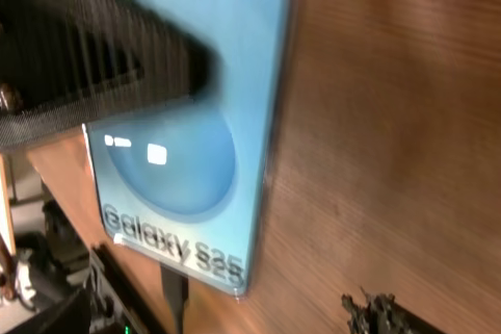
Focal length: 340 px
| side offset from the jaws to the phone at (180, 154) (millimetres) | 15 left |
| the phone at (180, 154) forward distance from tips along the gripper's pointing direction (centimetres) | 2.6 |
